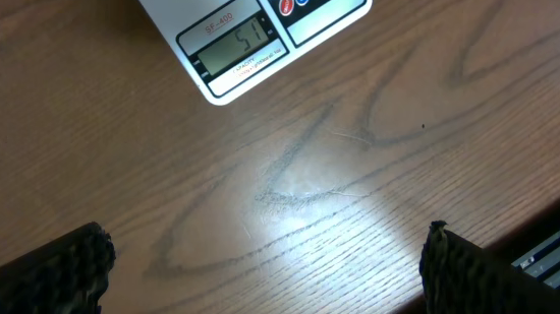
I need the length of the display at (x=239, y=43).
51 millimeters
